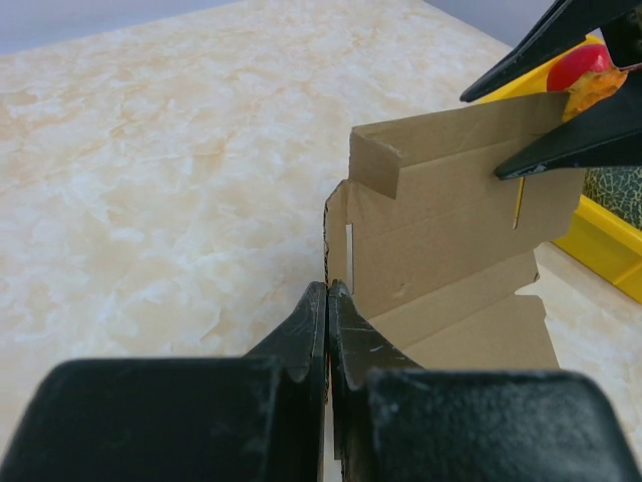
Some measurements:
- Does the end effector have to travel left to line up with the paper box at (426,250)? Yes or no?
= No.
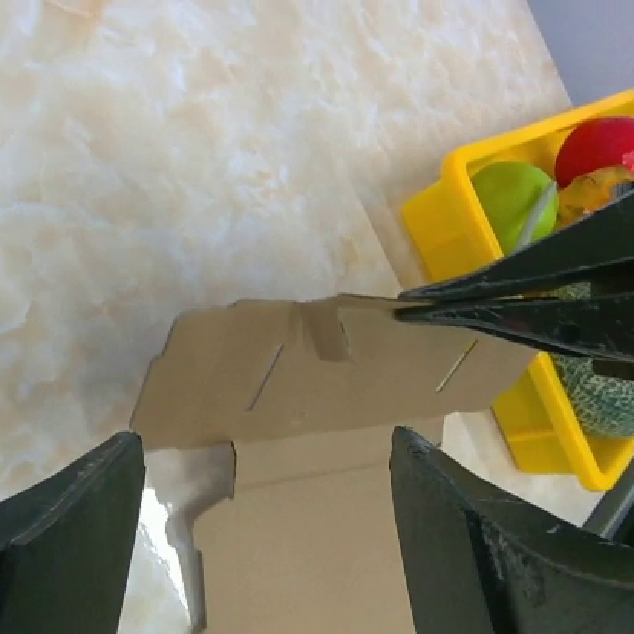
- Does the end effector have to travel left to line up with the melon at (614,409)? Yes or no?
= No.
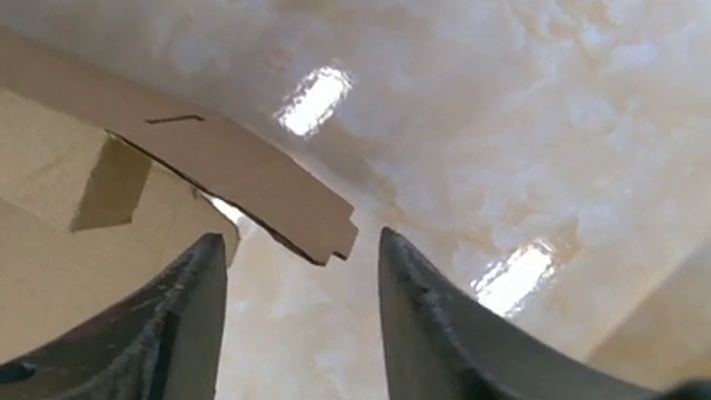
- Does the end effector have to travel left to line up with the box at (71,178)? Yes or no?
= Yes.
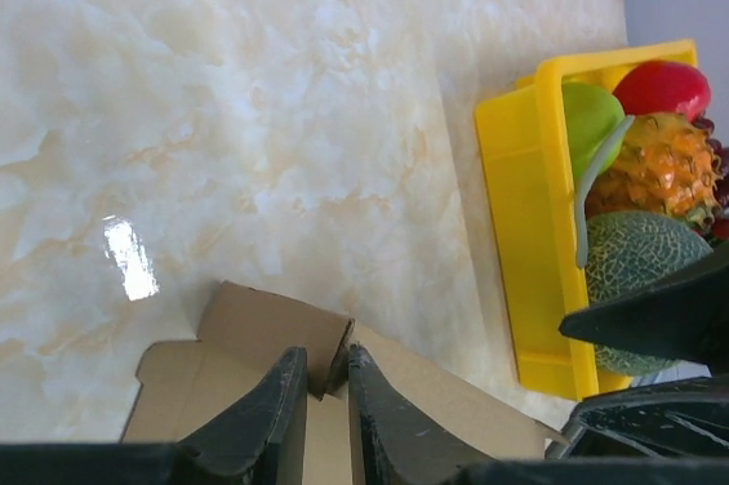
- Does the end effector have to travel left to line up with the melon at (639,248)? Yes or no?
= No.
